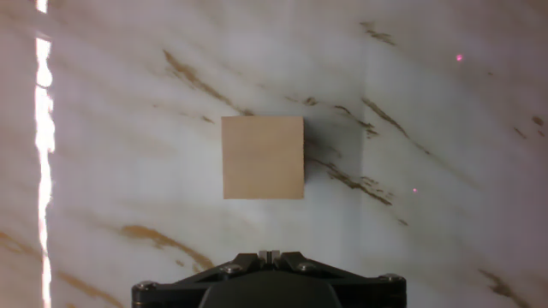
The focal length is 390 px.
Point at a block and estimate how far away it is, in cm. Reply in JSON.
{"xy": [263, 139], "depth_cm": 26.5}
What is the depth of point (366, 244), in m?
0.33
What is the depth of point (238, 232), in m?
0.33
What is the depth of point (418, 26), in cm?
30.9
